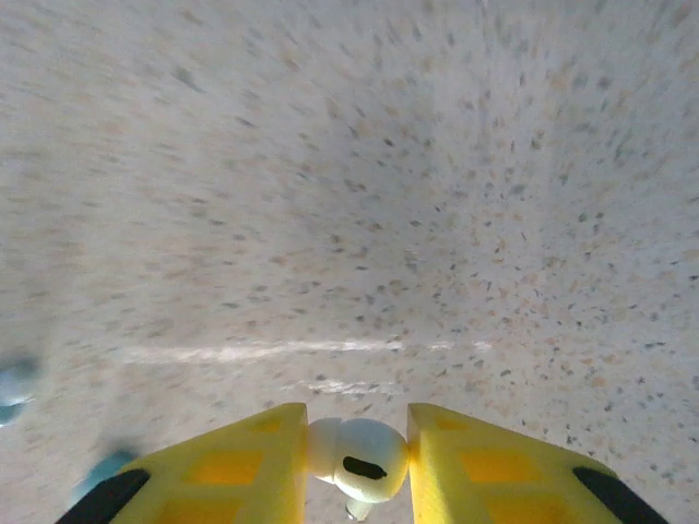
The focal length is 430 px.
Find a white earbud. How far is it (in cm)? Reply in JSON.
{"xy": [357, 455], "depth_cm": 8.6}
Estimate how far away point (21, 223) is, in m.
0.13
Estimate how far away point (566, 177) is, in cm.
11.9
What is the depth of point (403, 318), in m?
0.13
